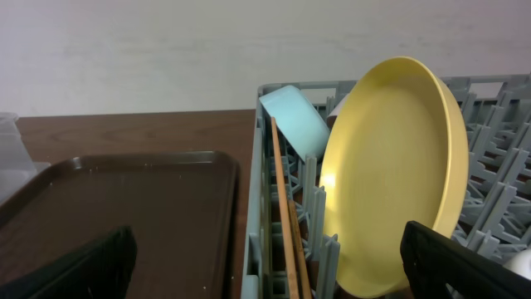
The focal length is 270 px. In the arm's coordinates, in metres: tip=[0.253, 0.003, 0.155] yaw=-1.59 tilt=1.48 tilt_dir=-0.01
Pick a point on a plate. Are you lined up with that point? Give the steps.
Plate: at (390, 175)
Going straight down, the gripper lands: below the picture
Gap right in the picture ≈ 0.099 m
Gap up in the picture ≈ 0.117 m
Picture right, in the arm's axes = (cos(yaw), sin(yaw)) = (cos(-1.59), sin(-1.59)) = (-0.019, -1.000)
Picture up, in the arm's axes = (-sin(yaw), cos(yaw)) = (1.000, -0.019)
Move = gap right × picture right + gap up × picture up = 0.099 × (-0.019, -1.000) + 0.117 × (1.000, -0.019) = (0.115, -0.101) m
Target = tip + move = (0.253, 0.003) + (0.115, -0.101) = (0.368, -0.098) m
Length of the move = √(0.115² + (-0.101)²) = 0.153 m
Lined up (within 0.02 m)? 0.153 ≥ 0.02, so no
